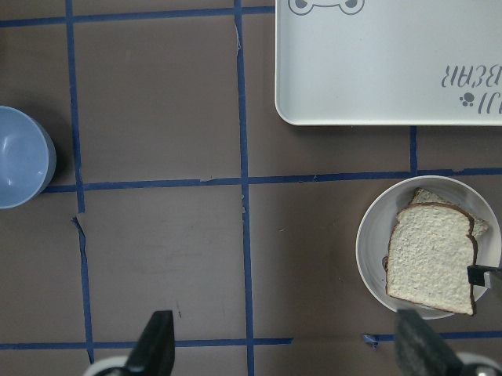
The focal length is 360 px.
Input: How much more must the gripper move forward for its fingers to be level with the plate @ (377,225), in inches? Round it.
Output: 14 inches forward.
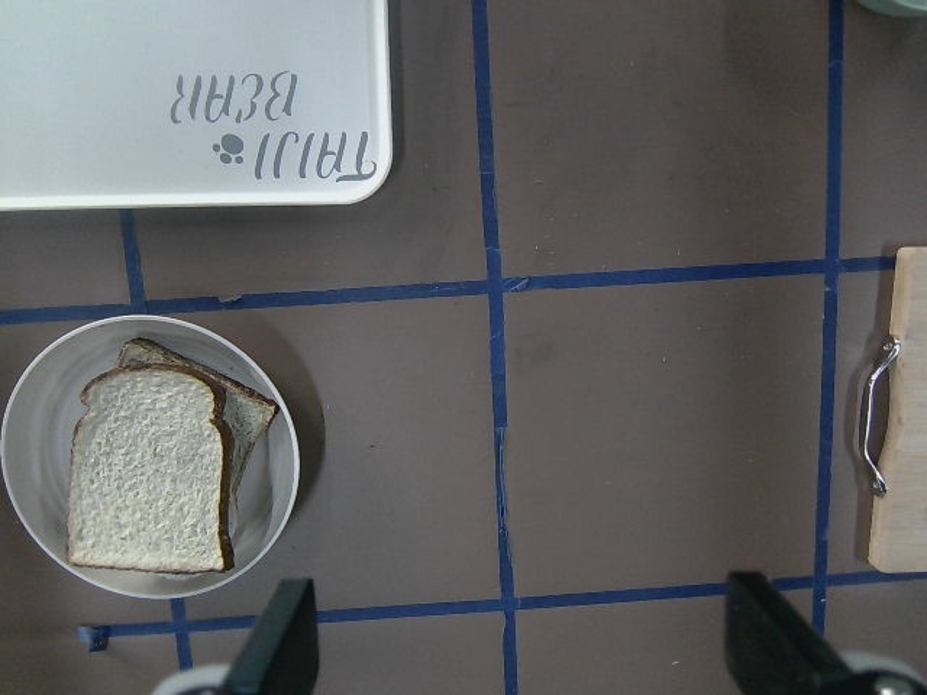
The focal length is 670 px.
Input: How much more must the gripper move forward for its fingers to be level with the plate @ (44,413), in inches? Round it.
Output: 12 inches forward.
